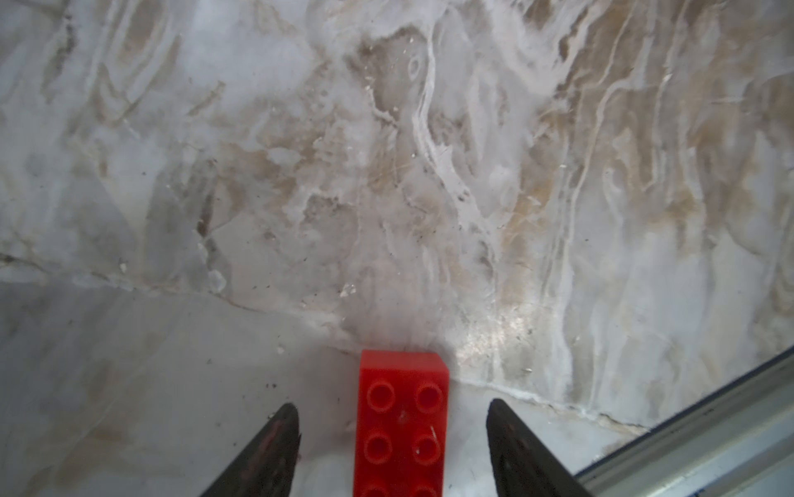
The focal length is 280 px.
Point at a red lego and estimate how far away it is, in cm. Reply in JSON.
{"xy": [403, 380], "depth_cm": 9.4}
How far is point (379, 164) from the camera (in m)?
0.115
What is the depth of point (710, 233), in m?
0.125
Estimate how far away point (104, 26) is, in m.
0.109
